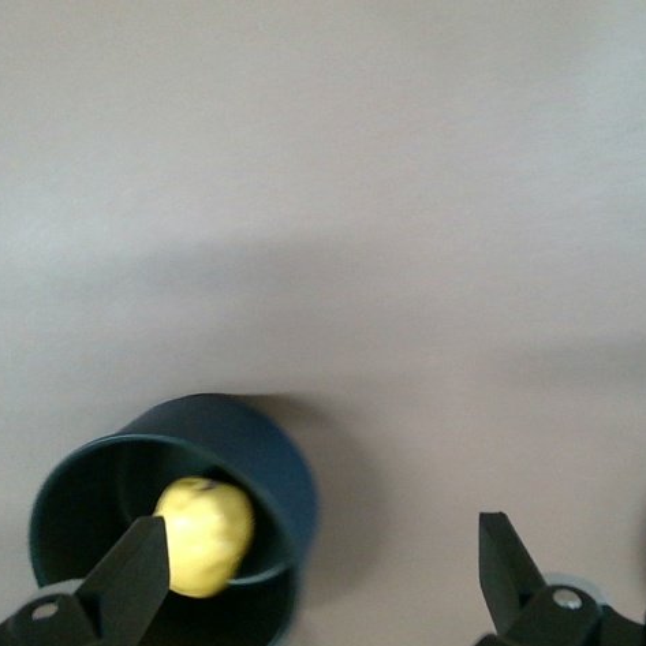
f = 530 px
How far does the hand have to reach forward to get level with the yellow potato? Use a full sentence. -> The forward distance from the fingertips along the gripper's pointing direction to the yellow potato is 16.6cm.
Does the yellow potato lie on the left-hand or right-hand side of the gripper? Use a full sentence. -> To center on the yellow potato, the arm must translate left.
